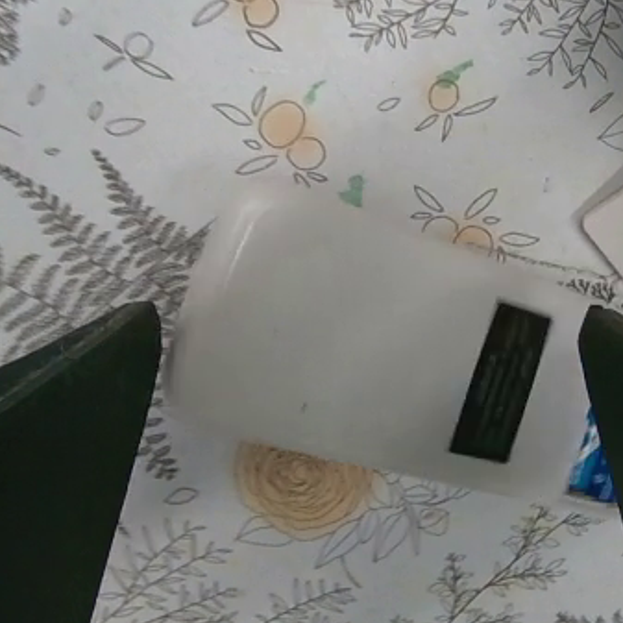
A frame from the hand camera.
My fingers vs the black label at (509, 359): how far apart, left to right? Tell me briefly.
Should be 3.3 centimeters right.
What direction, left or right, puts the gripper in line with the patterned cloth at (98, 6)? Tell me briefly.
For the patterned cloth at (98, 6), it's left.
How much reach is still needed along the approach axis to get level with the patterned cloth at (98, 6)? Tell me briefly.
8.0 centimeters.
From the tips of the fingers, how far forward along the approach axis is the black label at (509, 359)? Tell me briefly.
It's 0.7 centimeters.
